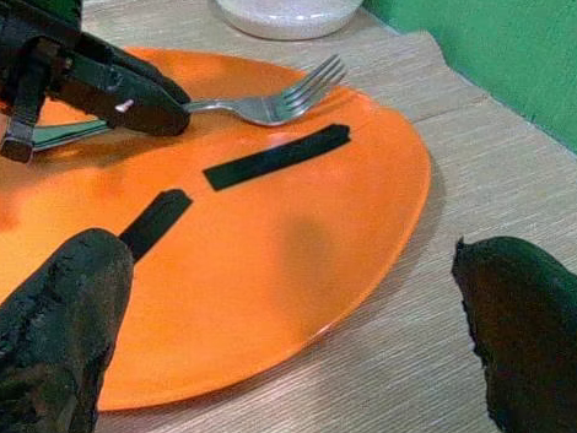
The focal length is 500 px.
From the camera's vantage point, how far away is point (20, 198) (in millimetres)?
235

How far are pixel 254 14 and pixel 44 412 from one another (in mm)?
338

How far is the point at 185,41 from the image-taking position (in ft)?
1.187

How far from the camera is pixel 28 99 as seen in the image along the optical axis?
206 millimetres

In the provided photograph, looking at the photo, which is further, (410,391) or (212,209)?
(212,209)

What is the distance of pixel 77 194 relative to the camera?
238 mm

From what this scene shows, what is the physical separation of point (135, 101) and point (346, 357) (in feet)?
0.511

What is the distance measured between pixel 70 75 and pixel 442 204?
0.610 ft

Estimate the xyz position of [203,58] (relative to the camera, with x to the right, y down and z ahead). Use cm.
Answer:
(-5.6, -10.3, 32.2)

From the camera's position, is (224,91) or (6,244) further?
(224,91)

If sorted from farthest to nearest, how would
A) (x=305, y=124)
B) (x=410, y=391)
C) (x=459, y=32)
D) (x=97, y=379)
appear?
1. (x=459, y=32)
2. (x=305, y=124)
3. (x=410, y=391)
4. (x=97, y=379)

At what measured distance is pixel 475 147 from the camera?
0.923 feet

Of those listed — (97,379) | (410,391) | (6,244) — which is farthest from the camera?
(6,244)

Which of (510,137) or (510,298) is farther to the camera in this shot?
(510,137)

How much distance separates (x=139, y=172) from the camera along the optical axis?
251 mm

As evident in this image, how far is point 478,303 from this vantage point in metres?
0.095

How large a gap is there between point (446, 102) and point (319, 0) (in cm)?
11.4

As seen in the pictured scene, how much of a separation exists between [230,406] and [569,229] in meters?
0.175

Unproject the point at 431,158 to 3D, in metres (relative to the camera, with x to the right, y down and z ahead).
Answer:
(0.077, -0.031, 0.273)

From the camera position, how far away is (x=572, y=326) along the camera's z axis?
0.070 metres

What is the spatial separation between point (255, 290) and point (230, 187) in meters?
0.066

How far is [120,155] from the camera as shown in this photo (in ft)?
0.851

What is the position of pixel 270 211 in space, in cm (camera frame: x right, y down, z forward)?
(-0.9, -0.2, 23.3)
